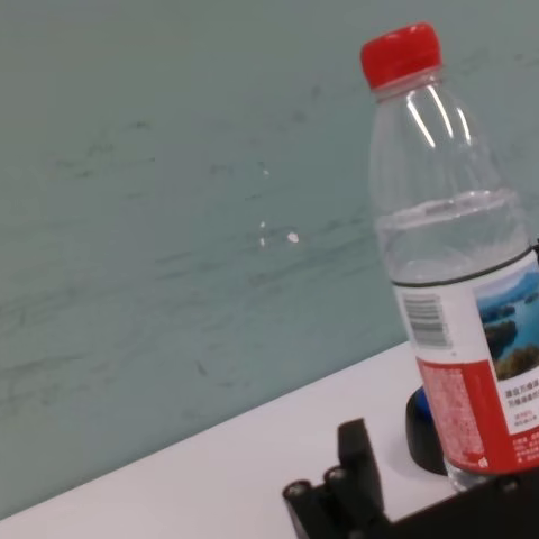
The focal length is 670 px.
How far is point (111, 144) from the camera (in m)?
0.501
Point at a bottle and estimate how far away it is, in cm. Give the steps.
Position in the image: (450, 221)
Edges: (387, 272), (527, 229)
Span in the image = sqrt((527 - 387)^2 + (272 - 229)^2) = 146 px
Real span ≈ 6.2 cm
Distance = focal length * real span / span in the image = 670 * 6.2 / 146 = 28.5 cm
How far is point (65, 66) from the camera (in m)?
0.483
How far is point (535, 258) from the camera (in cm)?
28.7
